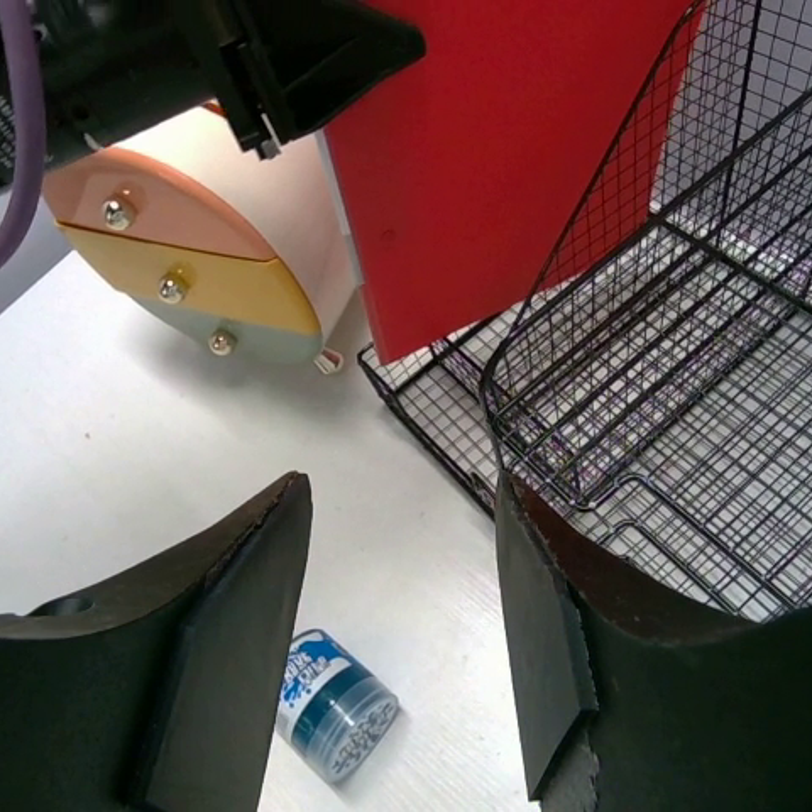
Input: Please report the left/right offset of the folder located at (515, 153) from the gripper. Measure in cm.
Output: 5.4 cm to the right.
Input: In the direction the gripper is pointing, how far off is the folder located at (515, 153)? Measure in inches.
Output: 11.1 in.
